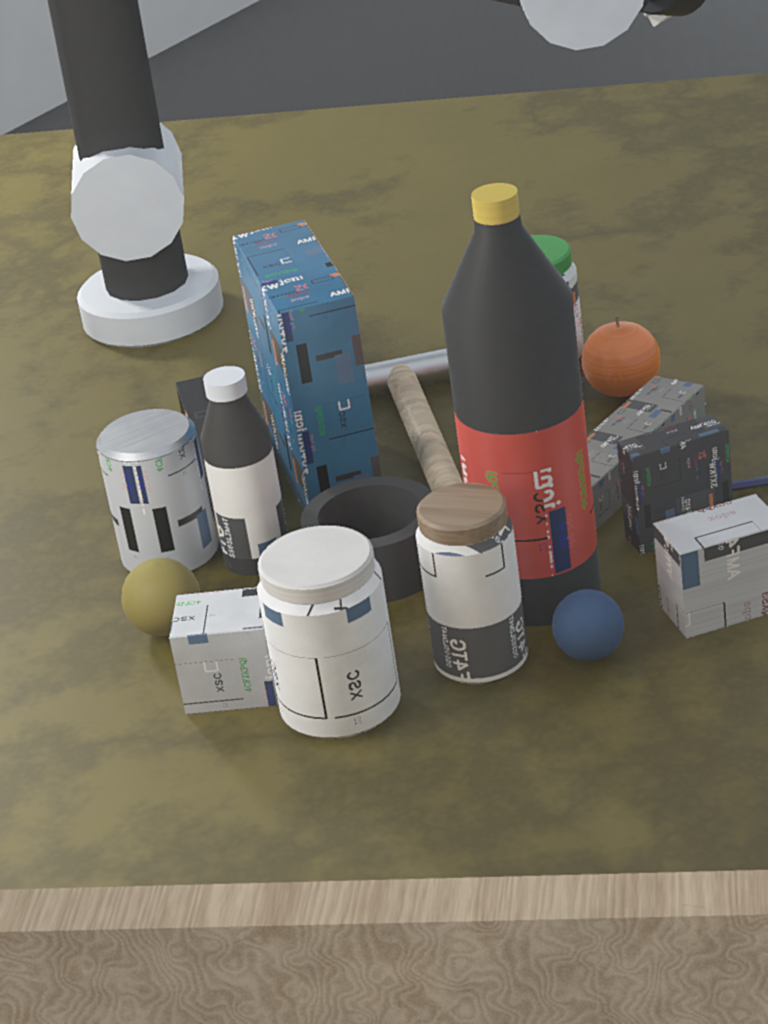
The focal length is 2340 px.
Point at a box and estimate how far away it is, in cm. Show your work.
Location: (672, 475)
Endpoints: (622, 500), (730, 468)
Apparent size = sqrt((730 - 622)^2 + (500 - 468)^2) = 113 px
Actual size ≈ 8.1 cm
Distance from the camera = focal length * actual size / apparent size = 2340 * 8.1 / 113 = 167.7 cm
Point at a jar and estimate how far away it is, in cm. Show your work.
Location: (471, 583)
Endpoints: (457, 484), (486, 683)
Apparent size = sqrt((486 - 457)^2 + (683 - 484)^2) = 201 px
Actual size ≈ 13.6 cm
Distance from the camera = focal length * actual size / apparent size = 2340 * 13.6 / 201 = 158.3 cm
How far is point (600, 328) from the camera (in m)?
1.892
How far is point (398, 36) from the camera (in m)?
5.341
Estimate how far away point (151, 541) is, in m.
1.735
